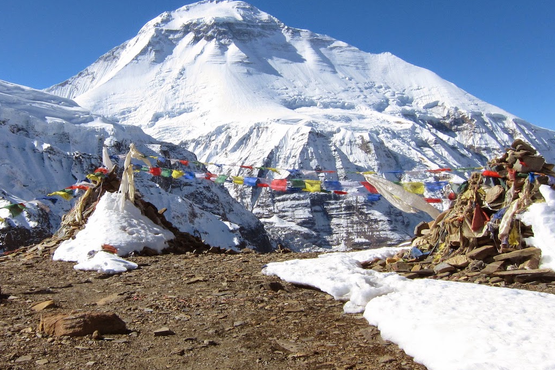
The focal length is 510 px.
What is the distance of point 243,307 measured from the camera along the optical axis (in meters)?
6.73

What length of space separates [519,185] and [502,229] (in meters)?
1.04

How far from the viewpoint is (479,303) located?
592 centimetres

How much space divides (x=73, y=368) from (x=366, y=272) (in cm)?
464

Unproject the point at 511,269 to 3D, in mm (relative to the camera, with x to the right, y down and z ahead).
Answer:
(3471, 1262, 8218)

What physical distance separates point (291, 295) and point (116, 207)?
7.64 meters

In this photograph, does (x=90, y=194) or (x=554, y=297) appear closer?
(x=554, y=297)

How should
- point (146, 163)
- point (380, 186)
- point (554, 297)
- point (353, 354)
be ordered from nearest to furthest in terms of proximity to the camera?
1. point (353, 354)
2. point (554, 297)
3. point (380, 186)
4. point (146, 163)

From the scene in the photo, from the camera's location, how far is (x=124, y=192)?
550 inches

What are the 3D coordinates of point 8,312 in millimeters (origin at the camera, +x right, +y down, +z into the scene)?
(-3646, 1735, 6657)

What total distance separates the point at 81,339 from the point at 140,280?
346 centimetres

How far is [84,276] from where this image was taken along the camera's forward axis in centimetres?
955

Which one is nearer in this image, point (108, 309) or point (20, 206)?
point (108, 309)

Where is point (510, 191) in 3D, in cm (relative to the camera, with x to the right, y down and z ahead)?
(411, 10, 972)

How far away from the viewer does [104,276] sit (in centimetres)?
942

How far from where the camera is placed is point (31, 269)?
10386 mm

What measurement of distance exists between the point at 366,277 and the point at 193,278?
2925 mm

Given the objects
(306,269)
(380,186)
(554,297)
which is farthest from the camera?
(380,186)

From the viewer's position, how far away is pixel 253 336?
5.61 m

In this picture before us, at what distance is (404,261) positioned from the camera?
9727 millimetres

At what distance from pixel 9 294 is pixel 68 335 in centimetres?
317

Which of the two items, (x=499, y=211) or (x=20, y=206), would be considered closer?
(x=499, y=211)

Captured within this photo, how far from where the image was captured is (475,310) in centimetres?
562
